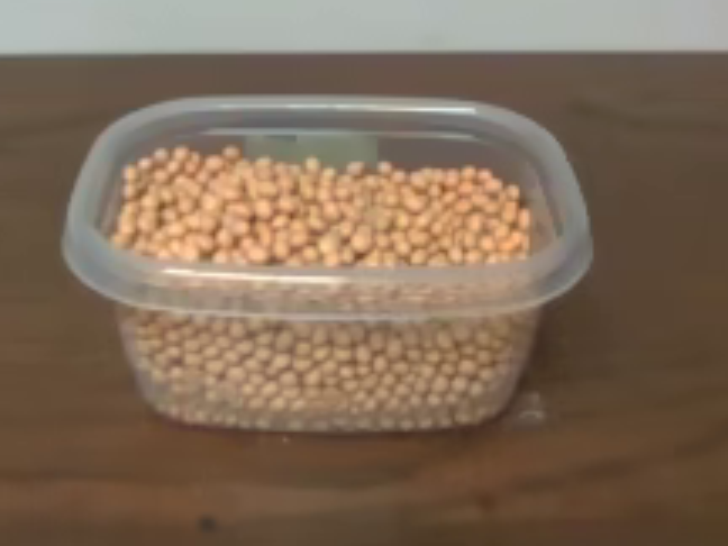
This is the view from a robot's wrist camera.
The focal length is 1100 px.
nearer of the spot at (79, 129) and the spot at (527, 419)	the spot at (527, 419)
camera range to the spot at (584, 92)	57.3 cm
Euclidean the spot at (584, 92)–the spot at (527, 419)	26.1 cm
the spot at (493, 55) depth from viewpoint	61.2 cm
